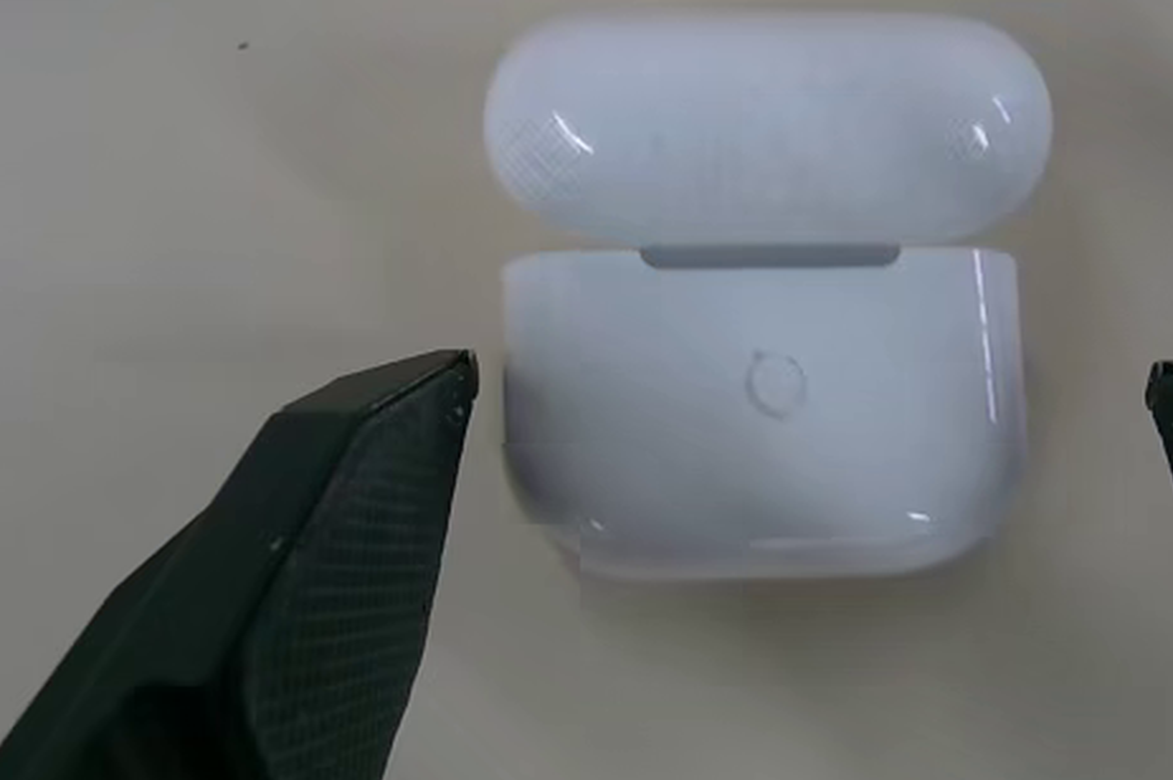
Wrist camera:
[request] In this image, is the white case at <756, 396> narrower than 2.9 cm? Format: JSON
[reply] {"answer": false}
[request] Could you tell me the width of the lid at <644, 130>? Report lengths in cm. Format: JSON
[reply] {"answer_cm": 1.9}
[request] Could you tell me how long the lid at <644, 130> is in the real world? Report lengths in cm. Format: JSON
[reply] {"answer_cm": 4.7}
